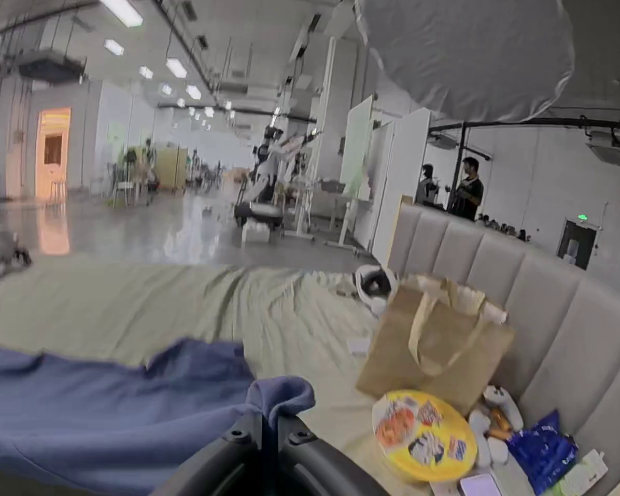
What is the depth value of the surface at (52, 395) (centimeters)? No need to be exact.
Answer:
about 31 cm
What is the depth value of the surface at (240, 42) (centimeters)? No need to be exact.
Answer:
about 594 cm
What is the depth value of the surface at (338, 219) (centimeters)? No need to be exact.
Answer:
about 558 cm
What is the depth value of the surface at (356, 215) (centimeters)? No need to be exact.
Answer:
about 448 cm
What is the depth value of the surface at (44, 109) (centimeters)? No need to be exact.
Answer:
about 464 cm
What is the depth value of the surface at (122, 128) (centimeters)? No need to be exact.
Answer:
about 597 cm
